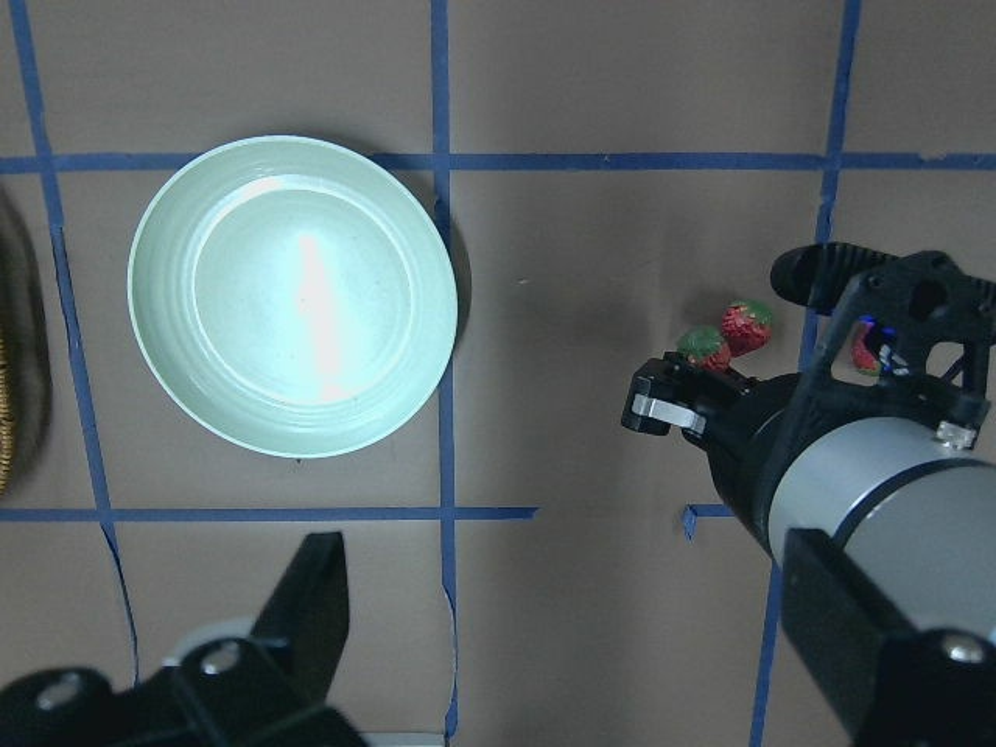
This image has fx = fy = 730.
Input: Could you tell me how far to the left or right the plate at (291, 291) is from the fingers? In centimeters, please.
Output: left by 15.6 centimeters
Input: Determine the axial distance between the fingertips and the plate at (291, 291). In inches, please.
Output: 12.0 inches
